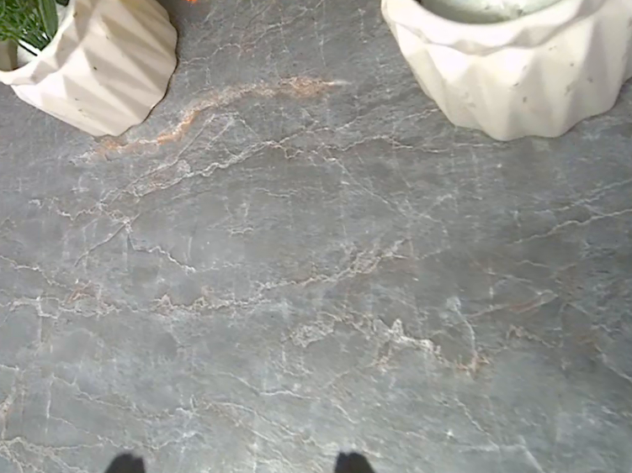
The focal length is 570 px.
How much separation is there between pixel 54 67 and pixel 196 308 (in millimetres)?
138

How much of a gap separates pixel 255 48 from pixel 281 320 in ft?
0.460

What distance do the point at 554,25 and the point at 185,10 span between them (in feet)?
0.765

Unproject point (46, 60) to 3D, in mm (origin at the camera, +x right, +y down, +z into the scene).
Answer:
(-136, -83, 263)

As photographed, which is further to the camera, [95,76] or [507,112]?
[95,76]

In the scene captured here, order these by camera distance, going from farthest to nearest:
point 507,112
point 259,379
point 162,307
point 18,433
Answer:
point 18,433, point 162,307, point 259,379, point 507,112

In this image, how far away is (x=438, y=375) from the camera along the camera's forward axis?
244 mm

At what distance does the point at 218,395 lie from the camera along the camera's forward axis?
0.918 ft

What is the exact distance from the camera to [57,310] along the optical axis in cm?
33.0

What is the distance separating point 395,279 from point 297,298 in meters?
0.047

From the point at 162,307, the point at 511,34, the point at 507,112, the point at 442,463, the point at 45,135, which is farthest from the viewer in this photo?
the point at 45,135

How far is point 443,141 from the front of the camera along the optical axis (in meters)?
0.259

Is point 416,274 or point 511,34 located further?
point 416,274

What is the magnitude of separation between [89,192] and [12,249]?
0.238 ft

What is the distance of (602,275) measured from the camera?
0.229 meters

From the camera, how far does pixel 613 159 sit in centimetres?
23.3

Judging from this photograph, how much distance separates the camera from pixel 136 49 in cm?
29.6

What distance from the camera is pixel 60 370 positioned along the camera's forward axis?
1.054ft

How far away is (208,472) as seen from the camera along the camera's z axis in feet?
0.901

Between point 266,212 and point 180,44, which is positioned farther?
point 180,44

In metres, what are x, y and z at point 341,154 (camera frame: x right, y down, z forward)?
(0.011, -0.038, 0.277)

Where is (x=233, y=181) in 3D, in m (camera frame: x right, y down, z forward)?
(-0.045, -0.028, 0.298)

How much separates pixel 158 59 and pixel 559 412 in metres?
0.250
